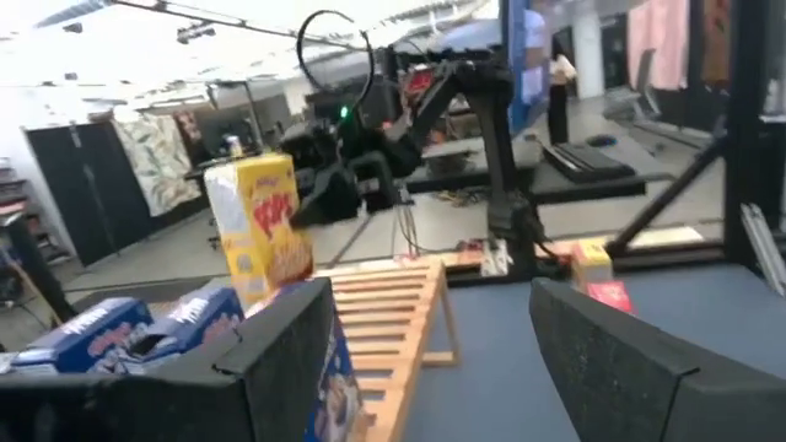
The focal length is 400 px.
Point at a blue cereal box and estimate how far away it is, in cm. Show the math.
Position in the image: (205, 314)
Edges: (122, 357), (237, 296)
Size in pixels = √((237 - 122)² + (357 - 296)²) = 130 px
Physical size ≈ 8.0 cm
Depth = focal length · physical size / size in pixels = 400 · 8.0 / 130 = 24.6 cm
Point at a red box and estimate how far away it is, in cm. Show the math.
Position in the image: (602, 289)
Edges: (590, 283), (629, 299)
Size in pixels = √((629 - 590)² + (299 - 283)²) = 42 px
Physical size ≈ 4.8 cm
Depth = focal length · physical size / size in pixels = 400 · 4.8 / 42 = 45.7 cm
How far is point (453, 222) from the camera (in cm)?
347.2
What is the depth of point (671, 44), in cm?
432.7
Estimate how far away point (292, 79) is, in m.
5.40
